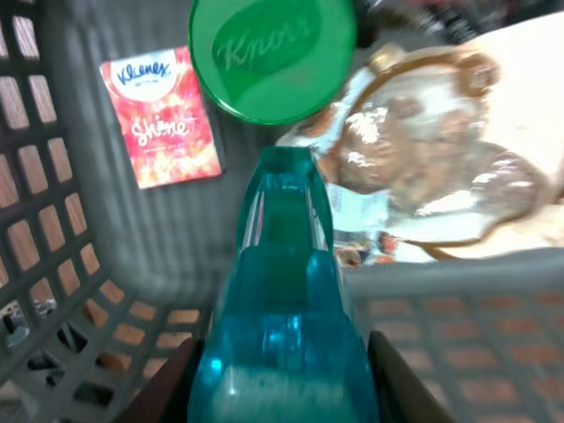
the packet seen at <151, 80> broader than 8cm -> No.
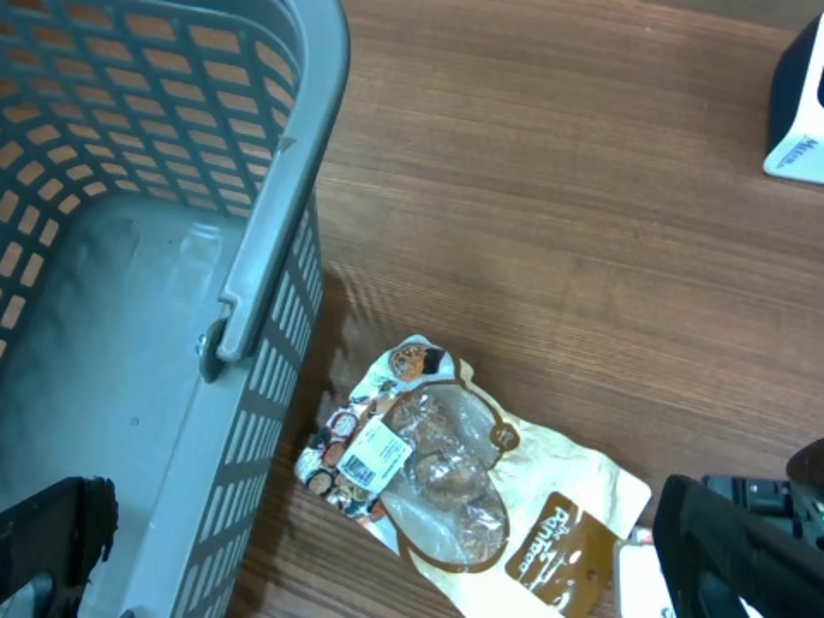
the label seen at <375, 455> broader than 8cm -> No.
